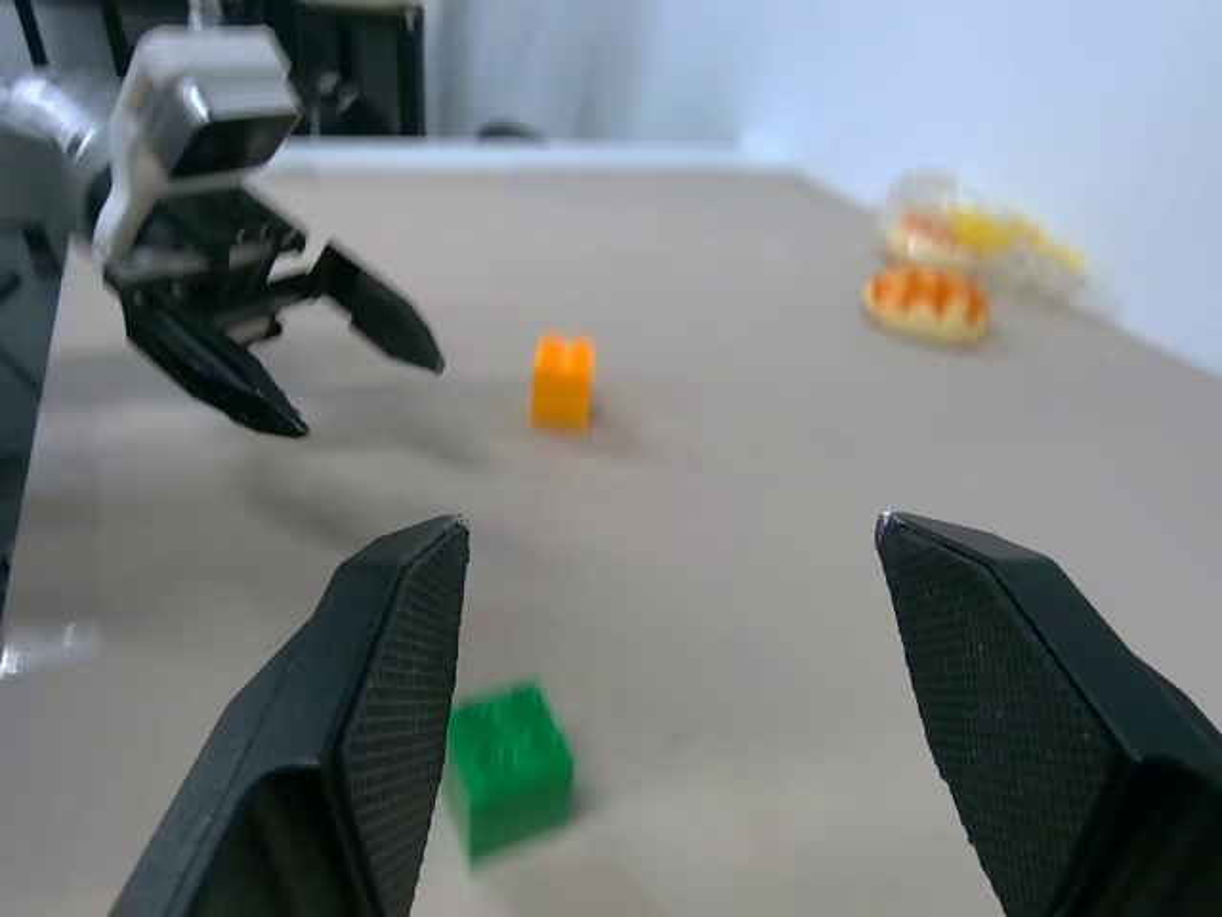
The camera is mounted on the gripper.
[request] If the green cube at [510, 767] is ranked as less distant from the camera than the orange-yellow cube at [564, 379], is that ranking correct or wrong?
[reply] correct
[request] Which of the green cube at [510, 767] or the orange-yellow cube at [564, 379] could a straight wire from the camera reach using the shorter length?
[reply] the green cube
